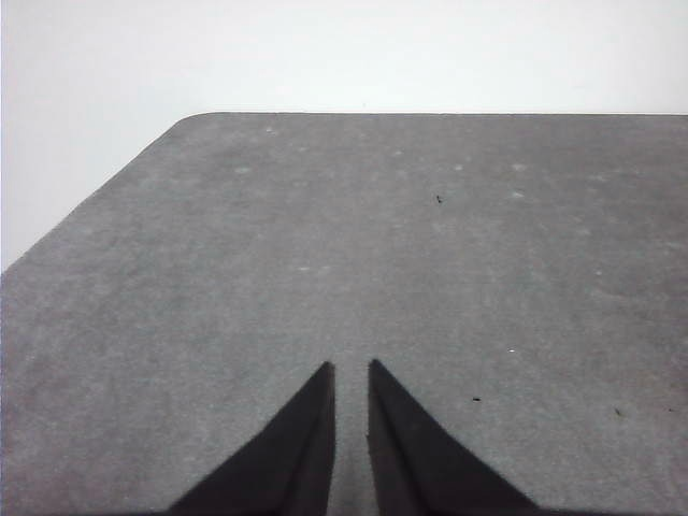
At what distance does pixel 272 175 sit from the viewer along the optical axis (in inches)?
20.59

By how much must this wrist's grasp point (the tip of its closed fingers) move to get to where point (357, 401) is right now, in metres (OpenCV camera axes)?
(0.002, 0.048, 0.141)

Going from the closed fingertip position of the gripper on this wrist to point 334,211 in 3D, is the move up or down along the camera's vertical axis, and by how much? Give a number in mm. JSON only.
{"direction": "up", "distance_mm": 74}

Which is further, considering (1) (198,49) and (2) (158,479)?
(1) (198,49)

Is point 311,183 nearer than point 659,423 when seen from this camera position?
No

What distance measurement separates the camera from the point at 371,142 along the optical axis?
1.978ft

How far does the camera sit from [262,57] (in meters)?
0.66

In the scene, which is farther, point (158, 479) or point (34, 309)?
point (34, 309)

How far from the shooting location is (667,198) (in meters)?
0.46

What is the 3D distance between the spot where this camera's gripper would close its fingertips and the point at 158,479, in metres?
0.16

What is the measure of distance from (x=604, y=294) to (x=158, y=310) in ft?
1.01

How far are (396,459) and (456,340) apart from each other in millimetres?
231

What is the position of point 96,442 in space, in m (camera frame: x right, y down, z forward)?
(-0.128, 0.092, 0.246)

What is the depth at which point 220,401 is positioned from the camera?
0.27m

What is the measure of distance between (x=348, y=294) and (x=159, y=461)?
0.523 ft

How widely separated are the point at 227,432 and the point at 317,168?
34.6 centimetres

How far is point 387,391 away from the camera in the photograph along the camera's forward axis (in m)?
0.10

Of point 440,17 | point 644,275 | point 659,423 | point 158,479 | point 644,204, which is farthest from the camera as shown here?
point 440,17

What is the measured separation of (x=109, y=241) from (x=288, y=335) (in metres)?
0.20

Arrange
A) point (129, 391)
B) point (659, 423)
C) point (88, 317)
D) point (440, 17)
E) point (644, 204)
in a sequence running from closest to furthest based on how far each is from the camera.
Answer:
point (659, 423) < point (129, 391) < point (88, 317) < point (644, 204) < point (440, 17)

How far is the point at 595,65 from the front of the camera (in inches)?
25.61

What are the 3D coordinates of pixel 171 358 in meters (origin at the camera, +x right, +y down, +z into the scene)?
(-0.109, 0.060, 0.295)

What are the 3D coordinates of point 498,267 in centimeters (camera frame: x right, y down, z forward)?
(11.1, 0.7, 37.2)

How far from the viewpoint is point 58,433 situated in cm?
25.0

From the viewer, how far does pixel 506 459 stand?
23.4 cm

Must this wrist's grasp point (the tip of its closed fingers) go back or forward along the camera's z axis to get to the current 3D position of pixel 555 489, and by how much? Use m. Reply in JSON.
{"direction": "forward", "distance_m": 0.098}

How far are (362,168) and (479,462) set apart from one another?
47.8cm
